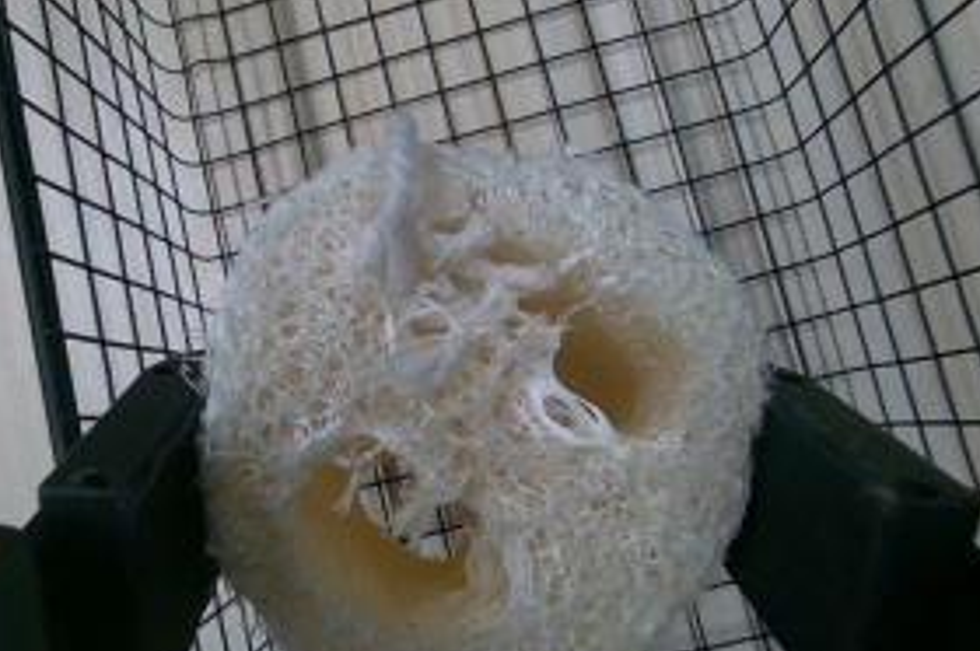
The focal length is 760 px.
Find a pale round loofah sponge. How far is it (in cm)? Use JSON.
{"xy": [488, 337], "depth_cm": 6.6}
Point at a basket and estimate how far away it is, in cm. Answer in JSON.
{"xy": [792, 71], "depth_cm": 18.1}
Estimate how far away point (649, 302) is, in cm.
6.4
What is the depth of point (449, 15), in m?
0.193
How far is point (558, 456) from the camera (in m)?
0.067
